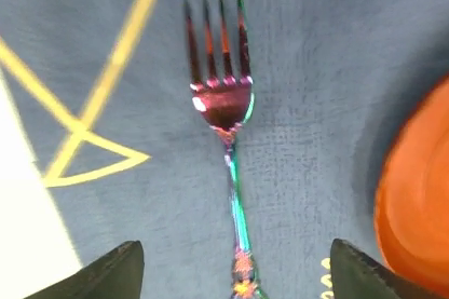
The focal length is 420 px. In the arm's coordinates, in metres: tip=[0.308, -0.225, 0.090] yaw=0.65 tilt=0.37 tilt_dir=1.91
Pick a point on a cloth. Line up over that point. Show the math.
Cloth: at (359, 23)
Where the gripper would land: (220, 168)
Offset right in the image ≈ 0.060 m
Offset up in the image ≈ 0.066 m
Image right, in the arm's axes = (cos(yaw), sin(yaw)) = (cos(0.65), sin(0.65)) = (0.796, 0.605)
Image up, in the arm's axes = (-sin(yaw), cos(yaw)) = (-0.605, 0.796)
Move = offset right · image right + offset up · image up = 0.060 · (0.796, 0.605) + 0.066 · (-0.605, 0.796) = (0.008, 0.089) m
New position = tip + move = (0.308, -0.225) + (0.008, 0.089) = (0.316, -0.136) m
Length of the move = √(0.008² + 0.089²) = 0.089 m
Lined up before the move (within 0.02 m)? 0.089 ≥ 0.02, so no
